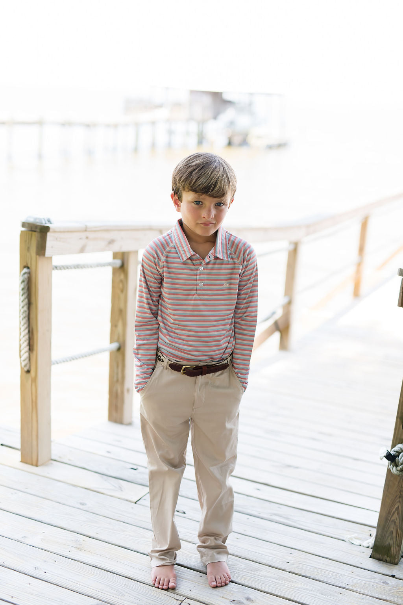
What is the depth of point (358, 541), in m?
1.726
